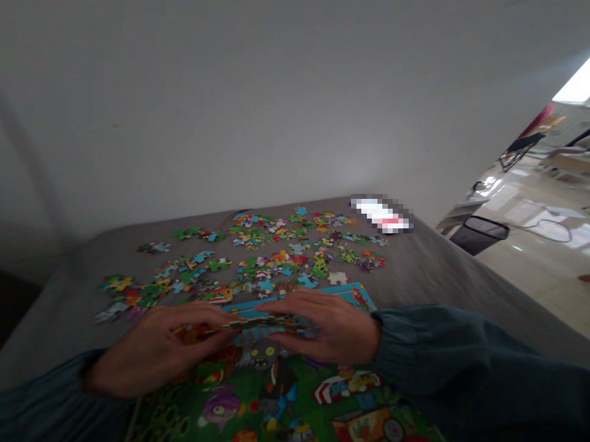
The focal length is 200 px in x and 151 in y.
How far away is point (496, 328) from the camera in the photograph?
0.226 metres

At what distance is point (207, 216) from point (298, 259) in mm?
256

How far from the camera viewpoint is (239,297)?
0.303 meters

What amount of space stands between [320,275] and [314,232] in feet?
0.417

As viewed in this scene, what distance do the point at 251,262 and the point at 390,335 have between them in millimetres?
246

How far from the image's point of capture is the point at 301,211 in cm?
49.0

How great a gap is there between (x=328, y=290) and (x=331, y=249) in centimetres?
10.4

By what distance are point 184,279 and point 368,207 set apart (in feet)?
1.466

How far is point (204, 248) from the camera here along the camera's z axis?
378 mm

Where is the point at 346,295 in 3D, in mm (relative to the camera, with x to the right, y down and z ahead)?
(83, 156, 304)

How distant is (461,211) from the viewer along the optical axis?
120.2 centimetres

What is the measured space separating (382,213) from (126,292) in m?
0.535

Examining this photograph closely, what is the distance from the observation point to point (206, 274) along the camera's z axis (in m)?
0.333

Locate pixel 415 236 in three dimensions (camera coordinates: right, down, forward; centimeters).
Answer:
(26.4, 4.6, 41.2)

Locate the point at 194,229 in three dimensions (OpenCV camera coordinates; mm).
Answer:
(-206, 23, 425)

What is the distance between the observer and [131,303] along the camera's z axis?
11.66 inches

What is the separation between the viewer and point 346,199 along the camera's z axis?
0.545m

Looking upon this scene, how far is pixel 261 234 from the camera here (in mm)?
420
